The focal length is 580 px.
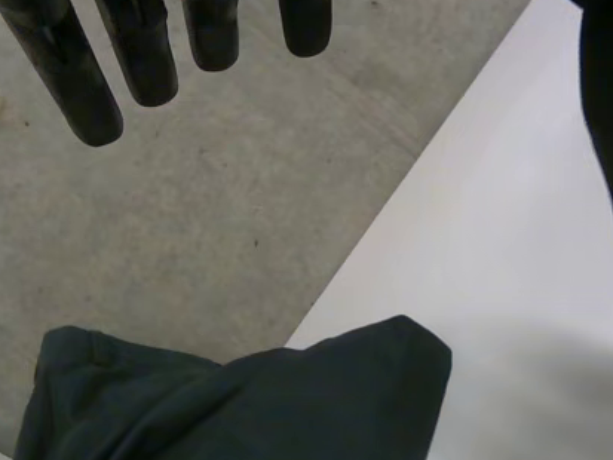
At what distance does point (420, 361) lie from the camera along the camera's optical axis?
34.9 centimetres

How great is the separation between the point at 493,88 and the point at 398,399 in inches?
16.57

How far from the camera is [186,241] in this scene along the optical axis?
0.675 m

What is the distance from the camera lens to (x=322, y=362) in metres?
0.369

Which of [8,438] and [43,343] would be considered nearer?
[43,343]

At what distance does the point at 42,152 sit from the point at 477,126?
0.461 metres

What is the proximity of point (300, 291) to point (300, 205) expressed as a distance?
0.340 feet

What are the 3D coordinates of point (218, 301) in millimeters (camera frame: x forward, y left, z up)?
(688, 103, -86)

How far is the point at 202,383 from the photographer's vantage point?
1.393 ft

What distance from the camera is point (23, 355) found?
651 millimetres

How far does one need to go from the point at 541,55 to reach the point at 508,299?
31.9 centimetres

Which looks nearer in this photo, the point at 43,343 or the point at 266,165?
the point at 43,343

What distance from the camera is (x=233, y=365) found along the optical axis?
1.461ft

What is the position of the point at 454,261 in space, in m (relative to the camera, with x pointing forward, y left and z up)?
(0.447, -0.115, -0.025)

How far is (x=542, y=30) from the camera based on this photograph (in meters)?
0.613

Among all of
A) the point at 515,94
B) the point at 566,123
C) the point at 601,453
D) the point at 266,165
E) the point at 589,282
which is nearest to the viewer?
the point at 601,453

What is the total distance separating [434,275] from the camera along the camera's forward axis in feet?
1.518

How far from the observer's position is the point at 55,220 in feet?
2.122

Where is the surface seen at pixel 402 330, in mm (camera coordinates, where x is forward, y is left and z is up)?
(360, -60, -63)

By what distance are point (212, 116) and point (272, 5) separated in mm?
142

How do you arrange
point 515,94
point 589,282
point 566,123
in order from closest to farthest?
1. point 589,282
2. point 566,123
3. point 515,94

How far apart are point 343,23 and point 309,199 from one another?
208 millimetres

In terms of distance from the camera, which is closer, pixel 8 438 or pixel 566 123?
pixel 566 123
